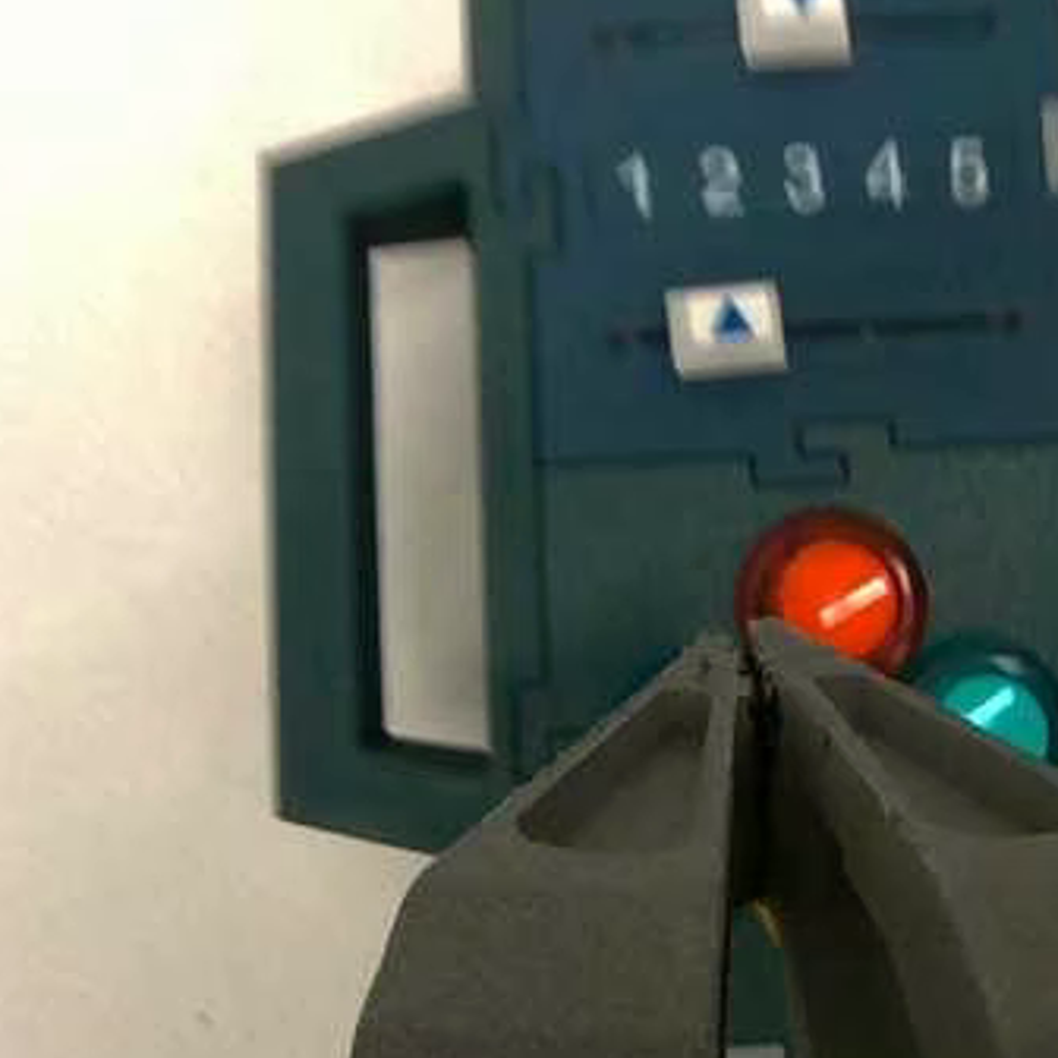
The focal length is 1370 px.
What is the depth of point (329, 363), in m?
0.244
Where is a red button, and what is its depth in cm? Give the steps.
Pixel: (832, 587)
Opposite edges: (750, 549), (928, 612)
Size in the image = √((928 − 750)² + (612 − 549)²) = 189 px
Real size ≈ 3.3 cm
Distance = focal length × real size / size in the image = 1370 × 3.3 / 189 = 23.9 cm
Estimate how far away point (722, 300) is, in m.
0.232
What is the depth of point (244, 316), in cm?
33.3
